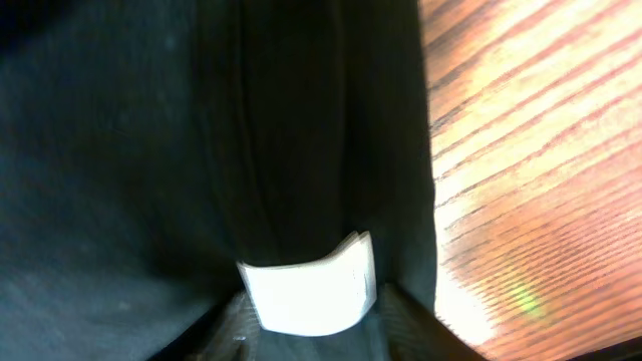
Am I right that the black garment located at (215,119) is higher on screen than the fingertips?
Yes.
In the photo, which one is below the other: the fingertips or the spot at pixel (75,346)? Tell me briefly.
The spot at pixel (75,346) appears below the fingertips in the photo.
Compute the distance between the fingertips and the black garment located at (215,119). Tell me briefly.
Roughly 2.4 in.
